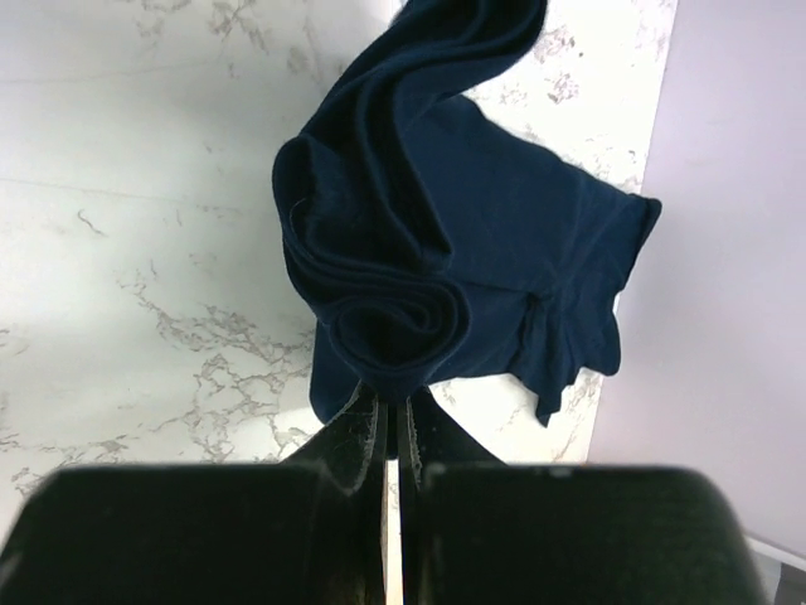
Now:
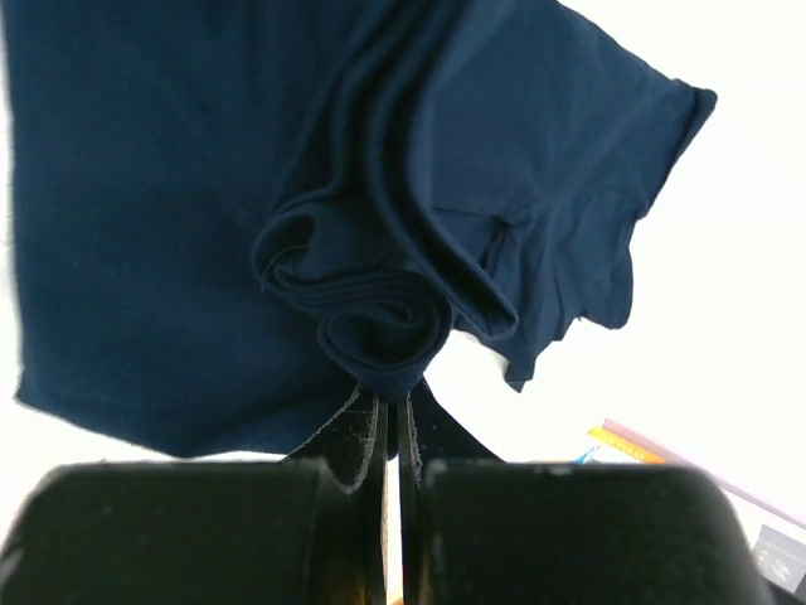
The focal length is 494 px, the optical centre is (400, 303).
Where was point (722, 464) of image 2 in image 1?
hidden
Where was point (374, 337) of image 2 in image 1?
moved
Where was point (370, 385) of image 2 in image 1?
on the gripper
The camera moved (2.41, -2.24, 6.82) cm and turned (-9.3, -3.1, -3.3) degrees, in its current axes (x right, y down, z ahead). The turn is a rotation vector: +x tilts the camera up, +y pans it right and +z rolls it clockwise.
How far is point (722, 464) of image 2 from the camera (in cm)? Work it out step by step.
Same point in image 1: hidden, so can't triangulate
Depth ≈ 54.3 cm
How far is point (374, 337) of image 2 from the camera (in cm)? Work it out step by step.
Same point in image 1: it moved, so can't triangulate
Depth ≈ 12.0 cm
